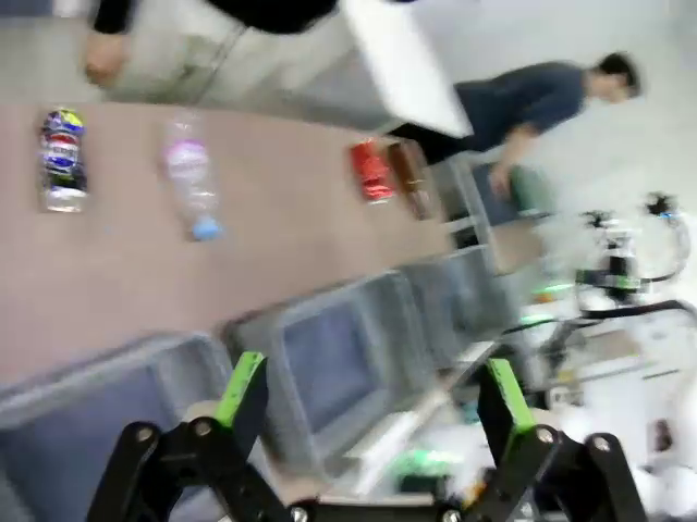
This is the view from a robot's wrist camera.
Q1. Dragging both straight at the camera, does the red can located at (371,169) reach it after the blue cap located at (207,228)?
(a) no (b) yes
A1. (b) yes

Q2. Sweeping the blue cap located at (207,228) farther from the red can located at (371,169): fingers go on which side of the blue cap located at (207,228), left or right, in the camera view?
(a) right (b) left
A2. (a) right

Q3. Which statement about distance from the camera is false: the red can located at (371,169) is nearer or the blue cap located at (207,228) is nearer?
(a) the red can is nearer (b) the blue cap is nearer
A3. (a) the red can is nearer

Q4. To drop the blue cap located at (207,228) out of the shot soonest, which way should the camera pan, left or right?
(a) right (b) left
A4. (a) right

